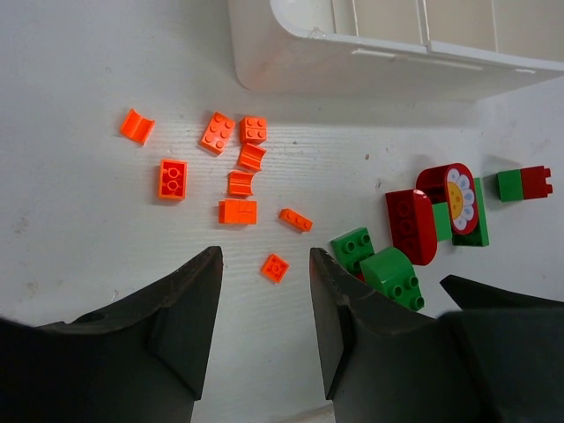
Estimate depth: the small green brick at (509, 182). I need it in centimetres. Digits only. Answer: 34.5
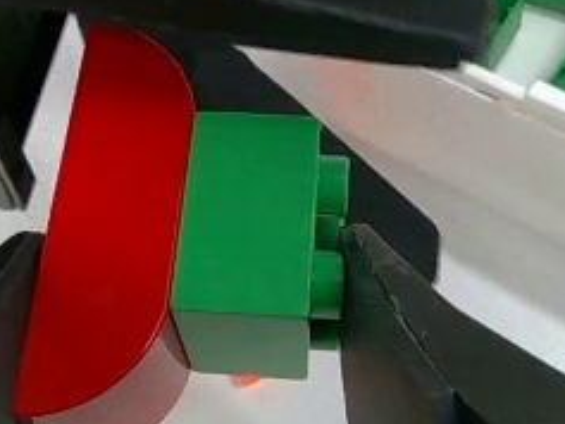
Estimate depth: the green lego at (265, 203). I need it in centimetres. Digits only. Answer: 13.3
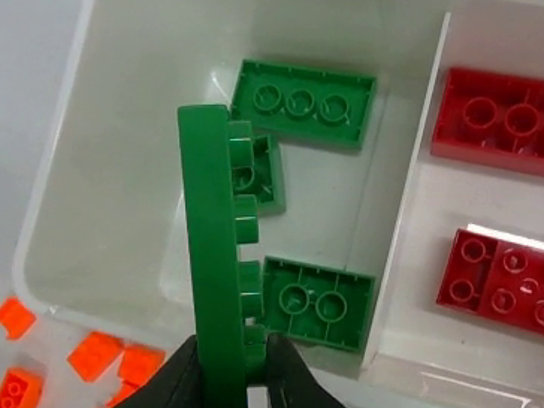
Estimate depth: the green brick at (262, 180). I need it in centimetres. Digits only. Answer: 26.1
